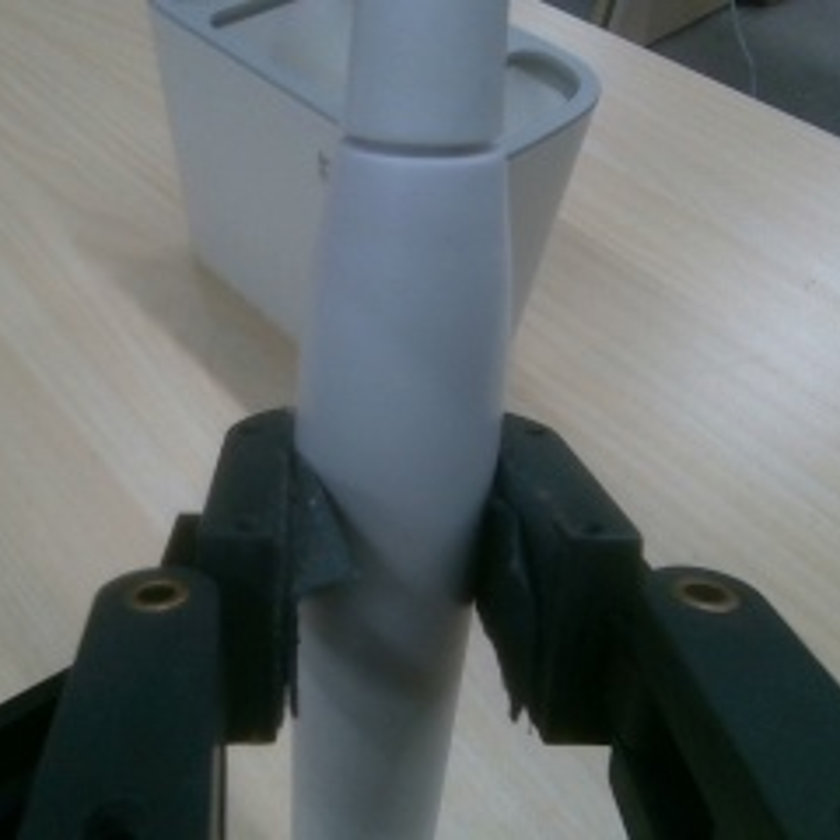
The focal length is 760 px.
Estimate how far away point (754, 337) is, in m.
0.312
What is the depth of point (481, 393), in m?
0.084
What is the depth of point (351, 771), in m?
0.106
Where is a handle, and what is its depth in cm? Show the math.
Pixel: (407, 421)
Edges: (299, 411), (498, 428)
Size in pixels = √((498 - 299)² + (428 - 411)²) = 200 px
Physical size ≈ 2.3 cm
Distance from the camera = focal length · physical size / size in pixels = 760 · 2.3 / 200 = 8.7 cm
